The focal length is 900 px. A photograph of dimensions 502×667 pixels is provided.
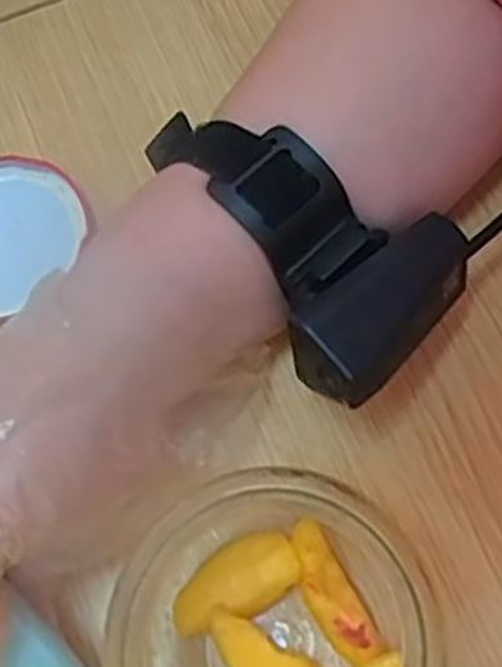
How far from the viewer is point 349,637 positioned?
0.986ft

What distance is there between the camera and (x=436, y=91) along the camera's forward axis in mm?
306

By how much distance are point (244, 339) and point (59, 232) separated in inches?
4.42

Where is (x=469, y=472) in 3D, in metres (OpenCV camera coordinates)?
(0.078, 0.049, 0.329)

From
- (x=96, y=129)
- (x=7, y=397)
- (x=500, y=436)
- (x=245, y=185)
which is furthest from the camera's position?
(x=96, y=129)

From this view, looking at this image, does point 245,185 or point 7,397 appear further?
point 245,185

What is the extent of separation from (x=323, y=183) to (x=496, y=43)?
85mm

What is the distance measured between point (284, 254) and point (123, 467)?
0.286 ft

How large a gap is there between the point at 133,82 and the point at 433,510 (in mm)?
219

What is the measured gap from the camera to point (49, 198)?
375 mm

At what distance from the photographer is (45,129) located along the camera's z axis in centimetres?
38.4

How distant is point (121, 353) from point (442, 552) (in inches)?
5.28

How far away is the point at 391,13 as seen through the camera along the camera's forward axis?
12.20 inches

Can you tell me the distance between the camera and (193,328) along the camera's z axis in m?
0.292

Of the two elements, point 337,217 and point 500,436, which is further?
point 500,436

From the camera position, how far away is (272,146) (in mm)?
297

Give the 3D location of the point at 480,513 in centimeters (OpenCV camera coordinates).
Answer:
(8.1, 6.2, 32.5)

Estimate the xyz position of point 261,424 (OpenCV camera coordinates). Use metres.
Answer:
(0.004, 0.033, 0.338)

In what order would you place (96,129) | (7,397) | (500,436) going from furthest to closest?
(96,129) → (500,436) → (7,397)

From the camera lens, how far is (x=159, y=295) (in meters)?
0.281

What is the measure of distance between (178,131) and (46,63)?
110 mm

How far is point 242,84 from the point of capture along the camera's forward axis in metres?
0.322
